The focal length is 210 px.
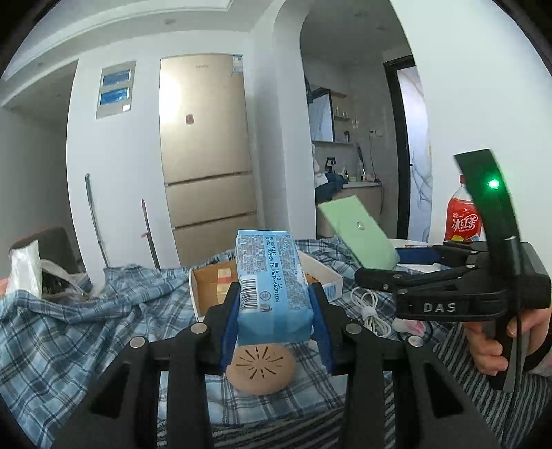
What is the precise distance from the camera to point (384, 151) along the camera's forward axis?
1.88m

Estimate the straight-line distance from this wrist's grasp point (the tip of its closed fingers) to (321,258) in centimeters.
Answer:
38.3

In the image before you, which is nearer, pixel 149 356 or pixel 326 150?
pixel 149 356

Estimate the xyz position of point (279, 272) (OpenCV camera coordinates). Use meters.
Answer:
(0.002, 0.022, 0.117)

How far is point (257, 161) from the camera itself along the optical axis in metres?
1.76

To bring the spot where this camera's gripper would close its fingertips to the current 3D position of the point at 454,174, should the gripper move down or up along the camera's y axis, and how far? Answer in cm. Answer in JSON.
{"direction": "up", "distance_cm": 20.3}

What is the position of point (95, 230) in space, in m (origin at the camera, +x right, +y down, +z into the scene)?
(-1.434, -0.023, 1.224)

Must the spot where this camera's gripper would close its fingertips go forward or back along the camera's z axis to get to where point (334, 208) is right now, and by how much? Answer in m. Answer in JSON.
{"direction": "forward", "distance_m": 0.083}

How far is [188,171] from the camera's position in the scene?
1064mm

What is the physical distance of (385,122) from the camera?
1756mm

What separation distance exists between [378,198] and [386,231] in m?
0.48

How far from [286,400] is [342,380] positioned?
2.53 inches

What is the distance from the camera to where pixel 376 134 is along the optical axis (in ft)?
6.26

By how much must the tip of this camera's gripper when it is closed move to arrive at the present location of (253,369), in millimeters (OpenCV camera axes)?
(-22, 99, 47)

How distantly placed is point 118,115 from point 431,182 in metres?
2.73

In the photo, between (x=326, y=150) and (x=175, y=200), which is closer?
(x=175, y=200)

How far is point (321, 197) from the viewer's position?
1579 millimetres

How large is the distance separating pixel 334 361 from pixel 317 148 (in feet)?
6.84

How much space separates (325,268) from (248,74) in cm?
191.8

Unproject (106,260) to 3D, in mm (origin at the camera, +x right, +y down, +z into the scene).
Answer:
(-1394, 228, 1320)

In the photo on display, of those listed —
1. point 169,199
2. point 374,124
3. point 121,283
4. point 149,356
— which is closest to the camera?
point 149,356

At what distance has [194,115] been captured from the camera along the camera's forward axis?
99.7cm

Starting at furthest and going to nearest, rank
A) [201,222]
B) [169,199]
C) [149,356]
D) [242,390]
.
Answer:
1. [201,222]
2. [169,199]
3. [242,390]
4. [149,356]

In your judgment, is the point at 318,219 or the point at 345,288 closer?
the point at 345,288

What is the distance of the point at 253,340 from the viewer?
0.334 ft

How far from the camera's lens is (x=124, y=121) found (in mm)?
1173

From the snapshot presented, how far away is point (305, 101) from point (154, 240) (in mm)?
1583
